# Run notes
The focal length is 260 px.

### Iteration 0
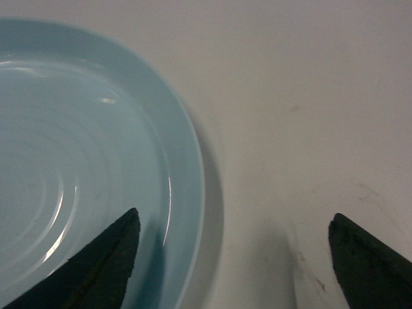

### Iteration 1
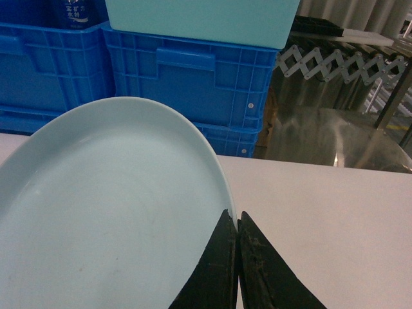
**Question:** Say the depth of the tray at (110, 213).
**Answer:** about 14.3 cm


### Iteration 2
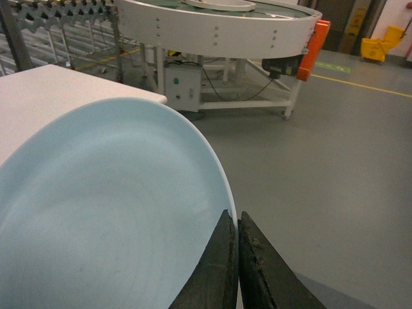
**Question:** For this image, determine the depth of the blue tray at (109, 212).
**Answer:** about 14.3 cm

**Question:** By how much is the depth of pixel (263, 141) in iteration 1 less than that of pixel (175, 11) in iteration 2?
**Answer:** 52.0 cm


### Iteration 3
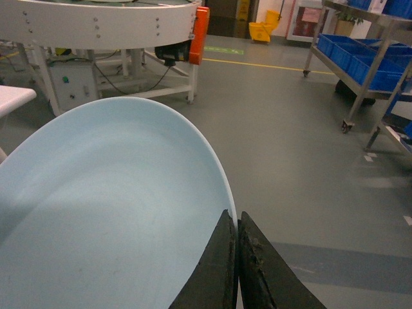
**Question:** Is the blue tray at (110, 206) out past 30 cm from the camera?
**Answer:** no

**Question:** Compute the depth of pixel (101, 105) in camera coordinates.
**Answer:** about 15.9 cm

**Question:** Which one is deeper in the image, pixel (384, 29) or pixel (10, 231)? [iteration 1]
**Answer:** pixel (384, 29)

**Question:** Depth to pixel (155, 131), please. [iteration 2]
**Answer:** about 15.1 cm

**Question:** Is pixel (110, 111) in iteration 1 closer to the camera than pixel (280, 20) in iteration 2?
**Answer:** yes

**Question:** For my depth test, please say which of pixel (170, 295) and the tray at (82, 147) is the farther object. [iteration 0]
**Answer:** the tray at (82, 147)

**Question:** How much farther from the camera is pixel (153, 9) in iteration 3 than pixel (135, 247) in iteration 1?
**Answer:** 151.2 cm

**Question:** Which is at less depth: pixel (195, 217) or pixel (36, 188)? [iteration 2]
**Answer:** pixel (195, 217)

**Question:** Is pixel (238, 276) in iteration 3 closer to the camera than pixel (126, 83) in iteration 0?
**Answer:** yes

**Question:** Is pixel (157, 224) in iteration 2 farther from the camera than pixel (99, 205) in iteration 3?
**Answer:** no

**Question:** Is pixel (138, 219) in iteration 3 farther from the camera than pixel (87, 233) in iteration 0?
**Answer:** yes

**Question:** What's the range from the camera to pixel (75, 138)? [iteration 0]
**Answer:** about 13.1 cm

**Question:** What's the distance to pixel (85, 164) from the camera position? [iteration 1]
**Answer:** about 16.4 cm

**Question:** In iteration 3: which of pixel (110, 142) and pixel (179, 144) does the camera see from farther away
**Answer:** pixel (110, 142)

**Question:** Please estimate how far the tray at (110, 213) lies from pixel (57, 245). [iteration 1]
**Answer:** about 3.5 cm

